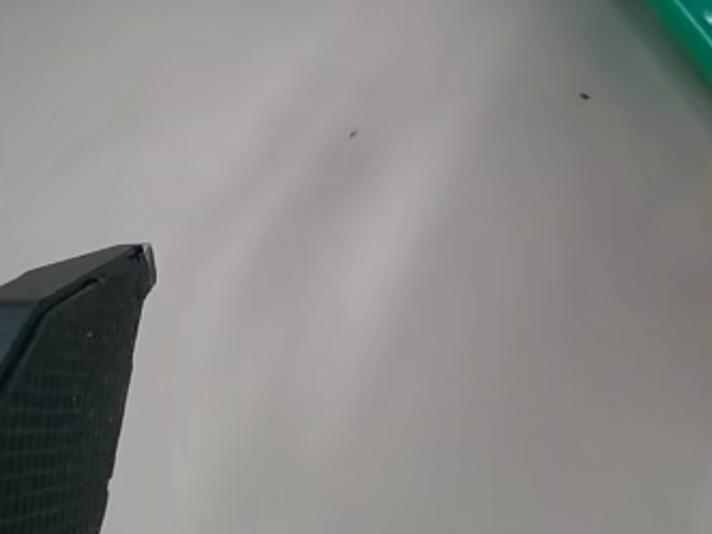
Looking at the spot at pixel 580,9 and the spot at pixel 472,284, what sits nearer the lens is the spot at pixel 472,284.
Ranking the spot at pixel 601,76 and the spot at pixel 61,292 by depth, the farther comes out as the spot at pixel 601,76.
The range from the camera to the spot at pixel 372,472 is 178 millimeters.
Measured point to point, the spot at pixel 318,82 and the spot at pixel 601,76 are 82 millimeters apart.
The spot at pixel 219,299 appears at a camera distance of 205 millimeters.
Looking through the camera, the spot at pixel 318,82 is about 246 millimeters away.
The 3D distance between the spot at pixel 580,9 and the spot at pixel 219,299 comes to 143 millimeters.
